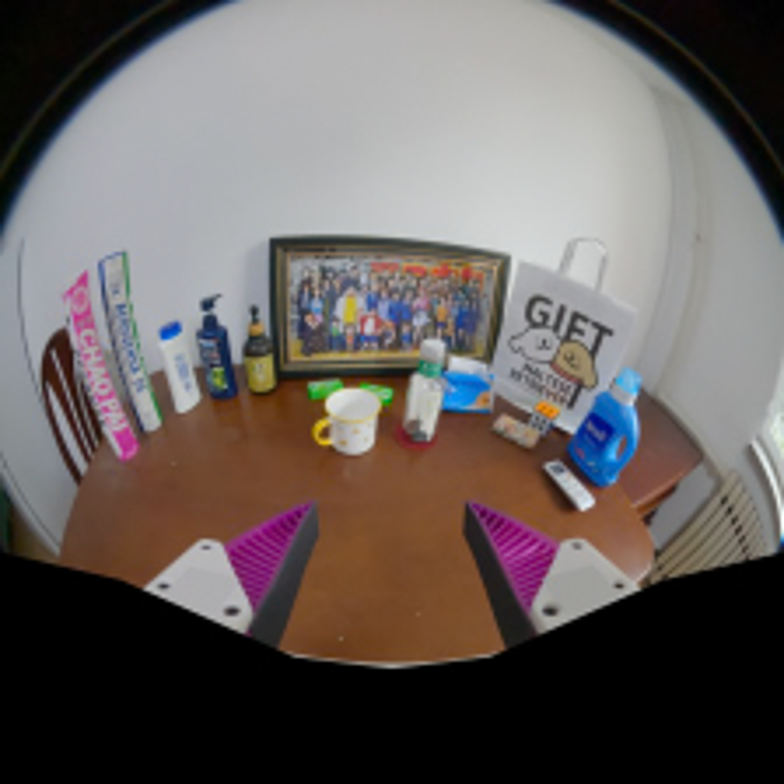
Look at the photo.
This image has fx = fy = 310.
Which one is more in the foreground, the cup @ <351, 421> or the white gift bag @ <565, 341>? the cup
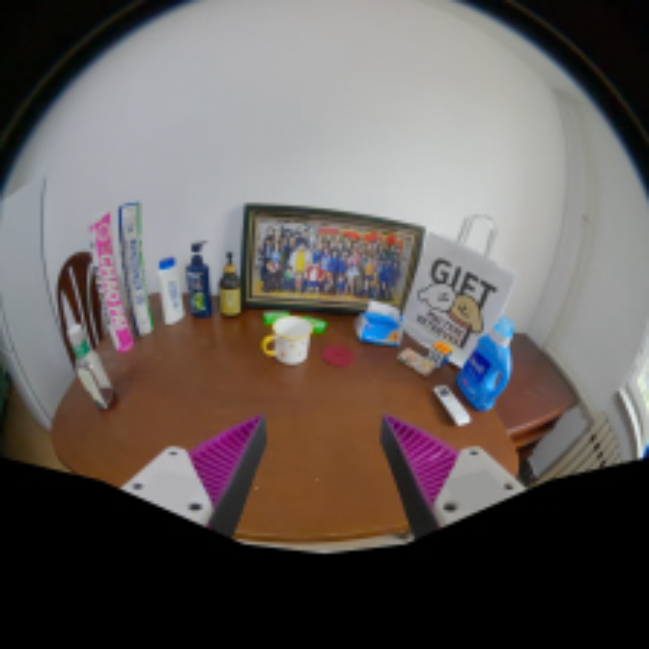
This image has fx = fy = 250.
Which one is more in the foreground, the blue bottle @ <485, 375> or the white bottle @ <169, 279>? the blue bottle
